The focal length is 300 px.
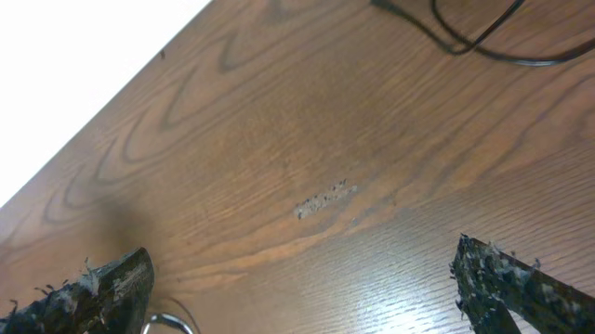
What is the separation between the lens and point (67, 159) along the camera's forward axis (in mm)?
576

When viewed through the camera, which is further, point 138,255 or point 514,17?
point 514,17

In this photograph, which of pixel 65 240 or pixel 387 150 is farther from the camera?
pixel 65 240

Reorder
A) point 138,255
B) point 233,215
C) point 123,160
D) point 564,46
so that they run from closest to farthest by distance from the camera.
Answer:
point 138,255
point 564,46
point 233,215
point 123,160

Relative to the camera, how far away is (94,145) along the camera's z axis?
536mm

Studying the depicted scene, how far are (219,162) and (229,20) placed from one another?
18.8 cm

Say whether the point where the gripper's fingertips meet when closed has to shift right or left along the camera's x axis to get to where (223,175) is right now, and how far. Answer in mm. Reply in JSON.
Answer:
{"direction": "left", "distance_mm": 95}

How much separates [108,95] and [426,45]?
48.6 cm

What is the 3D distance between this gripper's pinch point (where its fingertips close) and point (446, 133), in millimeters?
244

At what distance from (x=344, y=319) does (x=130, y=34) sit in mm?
450

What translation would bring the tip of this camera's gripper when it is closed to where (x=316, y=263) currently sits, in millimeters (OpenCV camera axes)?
(25, 78, 250)

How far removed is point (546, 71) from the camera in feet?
0.813

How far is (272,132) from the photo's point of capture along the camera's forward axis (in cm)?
36.8

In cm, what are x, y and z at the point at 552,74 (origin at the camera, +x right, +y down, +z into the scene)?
(21.2, -7.5, 24.6)

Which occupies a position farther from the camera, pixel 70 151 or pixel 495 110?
pixel 70 151

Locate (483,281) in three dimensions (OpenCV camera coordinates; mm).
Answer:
(50, 31, 80)

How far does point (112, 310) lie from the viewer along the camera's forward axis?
0.250ft

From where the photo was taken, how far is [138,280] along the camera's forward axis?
0.087 meters

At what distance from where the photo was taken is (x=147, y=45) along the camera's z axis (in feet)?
1.431

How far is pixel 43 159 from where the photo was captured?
0.596m

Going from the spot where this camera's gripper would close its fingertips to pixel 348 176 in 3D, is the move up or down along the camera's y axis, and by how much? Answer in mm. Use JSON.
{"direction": "up", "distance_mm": 23}

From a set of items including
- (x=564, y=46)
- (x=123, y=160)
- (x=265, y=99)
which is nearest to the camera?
(x=564, y=46)

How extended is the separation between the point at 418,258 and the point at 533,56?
20.5 centimetres

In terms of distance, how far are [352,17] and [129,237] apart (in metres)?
0.468

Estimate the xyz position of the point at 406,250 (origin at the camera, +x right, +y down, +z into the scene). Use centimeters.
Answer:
(11.2, 8.5, 30.0)

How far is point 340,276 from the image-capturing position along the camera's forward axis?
1.088 feet

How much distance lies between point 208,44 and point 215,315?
37.5 cm
